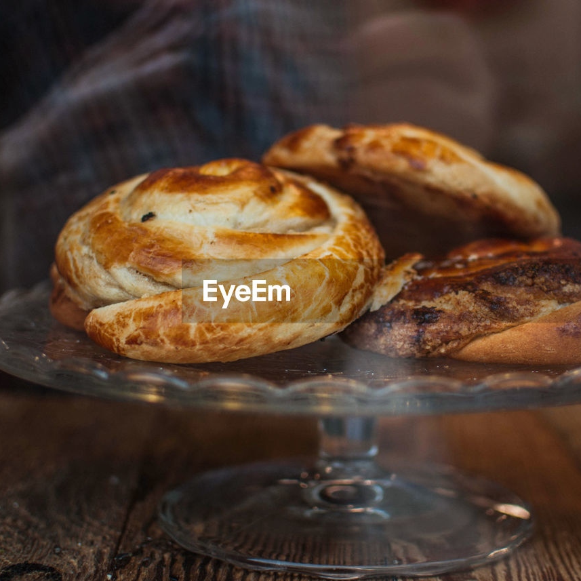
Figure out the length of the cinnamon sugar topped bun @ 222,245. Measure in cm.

12.0 cm

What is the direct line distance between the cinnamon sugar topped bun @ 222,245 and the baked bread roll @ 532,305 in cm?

11.5 cm

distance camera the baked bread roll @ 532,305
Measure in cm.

39.7 cm

